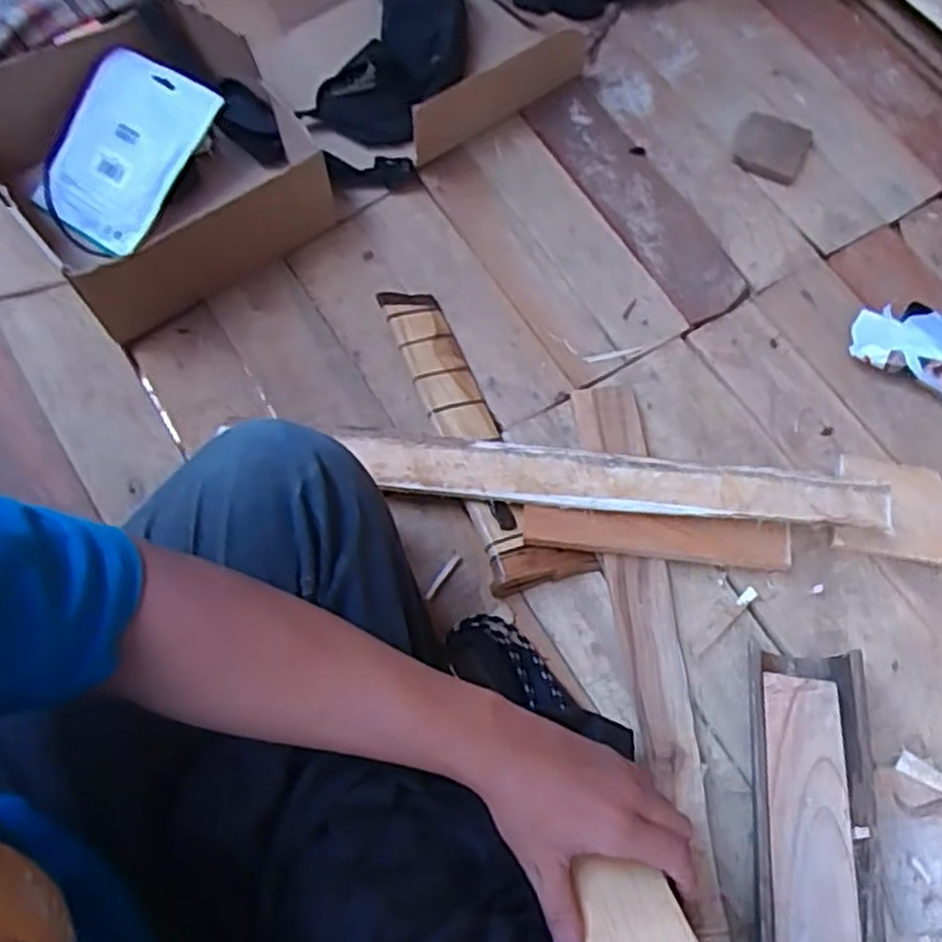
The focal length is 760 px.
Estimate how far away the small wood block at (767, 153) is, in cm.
85.9
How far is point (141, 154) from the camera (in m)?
0.763
